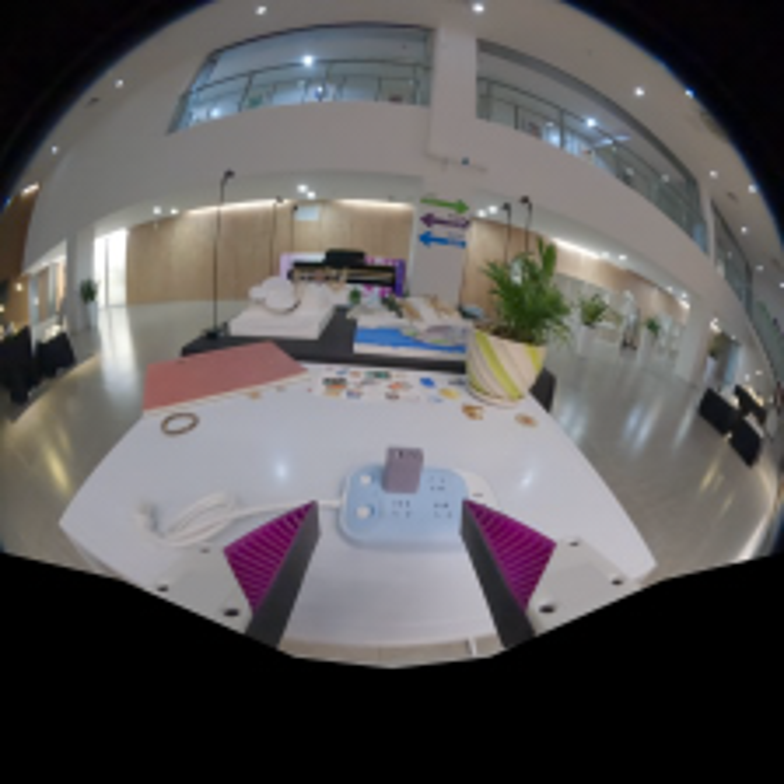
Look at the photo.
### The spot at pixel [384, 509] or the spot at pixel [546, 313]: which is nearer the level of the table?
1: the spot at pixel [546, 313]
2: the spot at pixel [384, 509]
2

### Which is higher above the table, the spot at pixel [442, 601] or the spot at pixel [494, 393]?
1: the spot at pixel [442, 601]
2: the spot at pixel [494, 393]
2

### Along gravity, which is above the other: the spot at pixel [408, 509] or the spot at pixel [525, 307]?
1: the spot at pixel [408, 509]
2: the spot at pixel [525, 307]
2

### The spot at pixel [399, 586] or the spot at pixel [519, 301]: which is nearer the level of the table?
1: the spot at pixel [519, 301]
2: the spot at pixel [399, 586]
2

